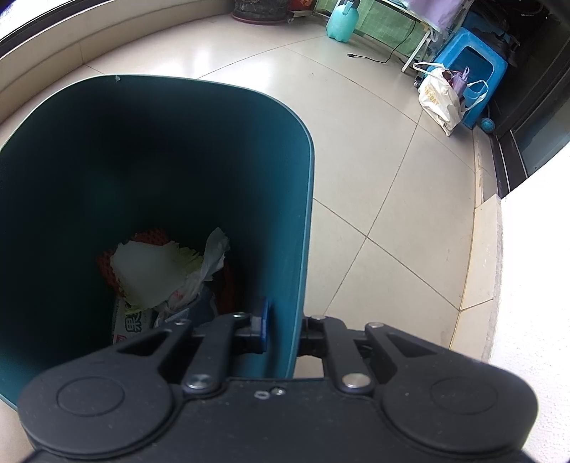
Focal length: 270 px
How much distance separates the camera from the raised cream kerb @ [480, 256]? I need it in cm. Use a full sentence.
In camera coordinates, the raised cream kerb @ [480, 256] has a depth of 50.1 centimeters.

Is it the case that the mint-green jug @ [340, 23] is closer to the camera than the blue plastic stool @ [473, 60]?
No.

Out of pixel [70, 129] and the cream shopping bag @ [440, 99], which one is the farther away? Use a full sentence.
For pixel [70, 129] versus the cream shopping bag @ [440, 99], the deeper object is the cream shopping bag @ [440, 99].

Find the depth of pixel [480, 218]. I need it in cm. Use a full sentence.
The range from the camera to pixel [480, 218] is 58.2 centimeters.

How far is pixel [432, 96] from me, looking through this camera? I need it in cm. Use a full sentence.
Relative to the camera, pixel [432, 96] sits at a depth of 79.1 centimeters.

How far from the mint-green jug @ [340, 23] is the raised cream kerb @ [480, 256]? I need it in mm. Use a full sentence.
Between the raised cream kerb @ [480, 256] and the mint-green jug @ [340, 23], the distance is 1162 millimeters.

